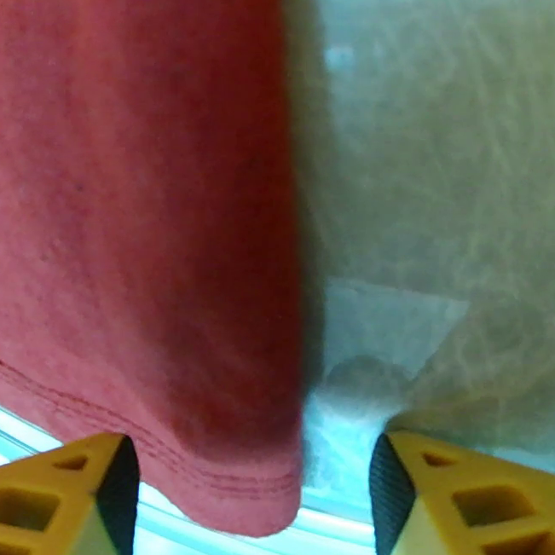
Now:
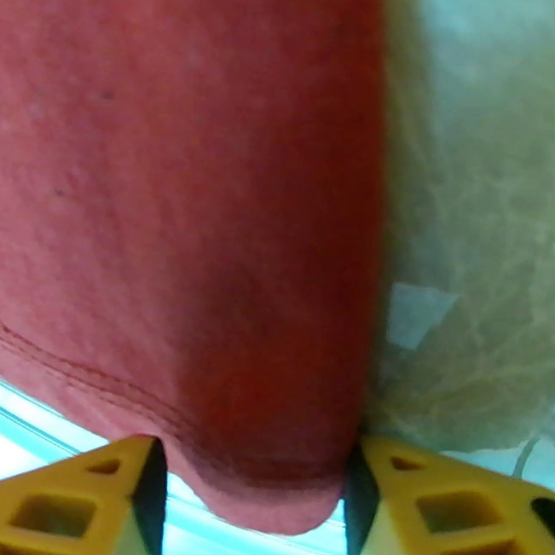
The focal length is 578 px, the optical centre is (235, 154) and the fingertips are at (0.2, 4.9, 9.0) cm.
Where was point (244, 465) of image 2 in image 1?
[209, 478]
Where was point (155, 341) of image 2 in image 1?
[128, 377]
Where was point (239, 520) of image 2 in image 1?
[204, 529]
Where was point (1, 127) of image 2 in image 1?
out of view
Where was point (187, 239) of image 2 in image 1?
[146, 302]
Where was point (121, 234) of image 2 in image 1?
[96, 292]
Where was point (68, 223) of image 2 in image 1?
[52, 281]
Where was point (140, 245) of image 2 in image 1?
[110, 302]
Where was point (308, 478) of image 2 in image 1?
[264, 488]
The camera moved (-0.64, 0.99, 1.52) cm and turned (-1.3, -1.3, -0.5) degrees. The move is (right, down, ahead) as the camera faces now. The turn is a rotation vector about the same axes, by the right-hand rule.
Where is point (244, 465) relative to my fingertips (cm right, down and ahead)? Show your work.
Same point in image 1: (209, 478)
Lens distortion: too large to triangulate
Depth by eye ≈ 9.2 cm
Right of the camera ≈ 0.1 cm
Down from the camera ≈ 5.6 cm
From the fingertips = (right, down, depth) − fingertips = (0.1, 5.6, 9.2) − (0.2, 4.9, 9.0) = (-0.1, 0.7, 0.2) cm
Is that point where the fingertips would close? yes
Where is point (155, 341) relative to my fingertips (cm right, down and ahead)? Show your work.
Same point in image 1: (128, 377)
Lens distortion: too large to triangulate
Depth by eye ≈ 8.6 cm
Right of the camera ≈ -1.3 cm
Down from the camera ≈ 2.9 cm
From the fingertips = (right, down, depth) − fingertips = (-1.3, 2.9, 8.6) − (0.2, 4.9, 9.0) = (-1.5, -2.0, -0.4) cm
Is that point where the fingertips would close? no
